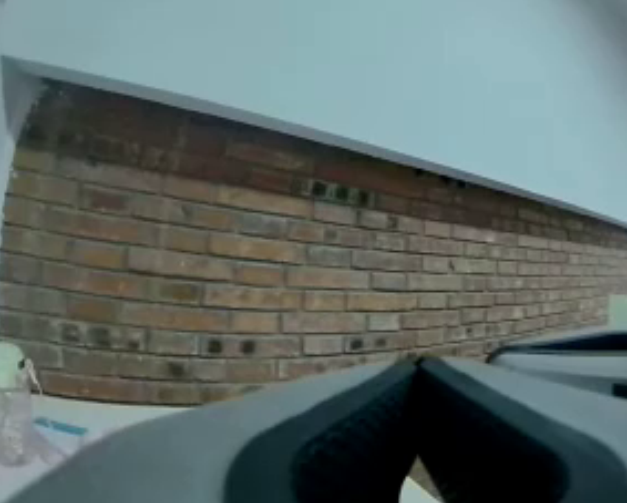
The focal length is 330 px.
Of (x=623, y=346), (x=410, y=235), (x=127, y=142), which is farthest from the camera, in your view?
(x=410, y=235)

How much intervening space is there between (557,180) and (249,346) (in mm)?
1262

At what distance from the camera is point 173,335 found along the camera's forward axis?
802 millimetres

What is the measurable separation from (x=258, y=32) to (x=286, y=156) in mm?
315

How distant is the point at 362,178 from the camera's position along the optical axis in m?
0.95

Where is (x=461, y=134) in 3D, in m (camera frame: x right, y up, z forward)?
(0.436, 0.355, 0.896)

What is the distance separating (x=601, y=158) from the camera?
125.7 cm

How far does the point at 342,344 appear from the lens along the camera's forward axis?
0.94 m

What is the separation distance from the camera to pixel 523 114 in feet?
3.30

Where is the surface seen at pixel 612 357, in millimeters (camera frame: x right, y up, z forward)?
(125, -53, 107)

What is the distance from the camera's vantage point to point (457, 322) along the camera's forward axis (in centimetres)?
108.2

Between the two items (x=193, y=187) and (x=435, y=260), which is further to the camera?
(x=435, y=260)

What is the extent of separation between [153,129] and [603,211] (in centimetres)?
188.2

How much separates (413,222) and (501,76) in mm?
650

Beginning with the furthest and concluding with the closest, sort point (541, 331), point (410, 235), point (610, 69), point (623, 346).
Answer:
point (610, 69) > point (541, 331) > point (410, 235) > point (623, 346)

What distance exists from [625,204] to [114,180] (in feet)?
7.63

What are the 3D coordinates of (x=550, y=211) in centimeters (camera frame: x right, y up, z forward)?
(108.4, 16.4, 127.9)

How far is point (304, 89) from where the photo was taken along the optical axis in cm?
73.3

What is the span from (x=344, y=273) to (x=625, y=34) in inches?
118.78

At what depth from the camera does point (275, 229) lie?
0.88 metres

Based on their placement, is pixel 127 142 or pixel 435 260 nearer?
pixel 127 142

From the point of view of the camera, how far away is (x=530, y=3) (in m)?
1.05

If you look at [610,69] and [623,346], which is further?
[610,69]
